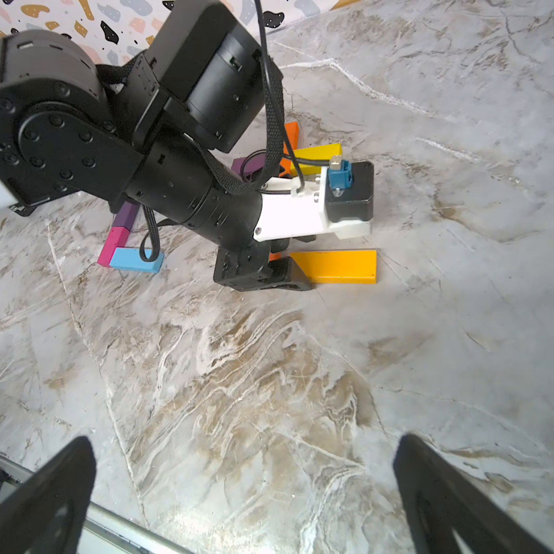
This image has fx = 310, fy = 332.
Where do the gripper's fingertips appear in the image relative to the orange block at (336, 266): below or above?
Below
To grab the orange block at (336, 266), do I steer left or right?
Right
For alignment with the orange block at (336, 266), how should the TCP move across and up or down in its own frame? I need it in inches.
Right: 3.5 in / down: 1.8 in
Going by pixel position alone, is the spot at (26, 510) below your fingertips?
Yes
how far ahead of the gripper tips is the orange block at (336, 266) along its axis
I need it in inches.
8.9 in
